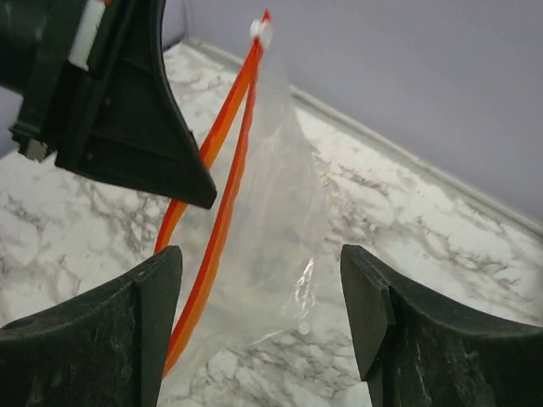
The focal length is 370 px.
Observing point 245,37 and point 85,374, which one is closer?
point 85,374

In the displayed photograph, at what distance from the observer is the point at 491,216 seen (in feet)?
1.973

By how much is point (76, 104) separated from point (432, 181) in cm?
60.0

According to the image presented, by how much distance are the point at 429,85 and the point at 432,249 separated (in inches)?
10.22

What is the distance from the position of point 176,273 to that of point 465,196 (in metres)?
0.610

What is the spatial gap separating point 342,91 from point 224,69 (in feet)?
0.879

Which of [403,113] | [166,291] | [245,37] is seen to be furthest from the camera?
[245,37]

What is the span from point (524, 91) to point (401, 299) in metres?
0.537

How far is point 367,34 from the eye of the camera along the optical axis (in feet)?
1.915

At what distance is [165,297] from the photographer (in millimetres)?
125

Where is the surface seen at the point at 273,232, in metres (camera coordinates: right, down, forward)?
(0.004, 0.046, 0.580)

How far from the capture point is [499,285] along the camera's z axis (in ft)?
1.757

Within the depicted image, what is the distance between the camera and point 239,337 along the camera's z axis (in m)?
0.494

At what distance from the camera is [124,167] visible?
0.199m

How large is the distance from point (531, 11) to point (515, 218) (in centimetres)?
32.3

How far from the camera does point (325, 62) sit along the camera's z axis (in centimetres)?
67.5

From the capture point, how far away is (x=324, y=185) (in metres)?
0.631

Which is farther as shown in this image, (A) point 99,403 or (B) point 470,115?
(B) point 470,115

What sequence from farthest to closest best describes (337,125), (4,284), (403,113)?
(337,125) > (403,113) > (4,284)

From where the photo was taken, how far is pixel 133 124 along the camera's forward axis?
0.191 m

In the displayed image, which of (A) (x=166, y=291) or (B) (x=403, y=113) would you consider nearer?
(A) (x=166, y=291)

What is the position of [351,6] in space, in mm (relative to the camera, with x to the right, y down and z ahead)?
(126, -309, 568)

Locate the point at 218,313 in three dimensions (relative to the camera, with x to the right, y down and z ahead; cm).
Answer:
(-7.5, 15.4, 51.2)
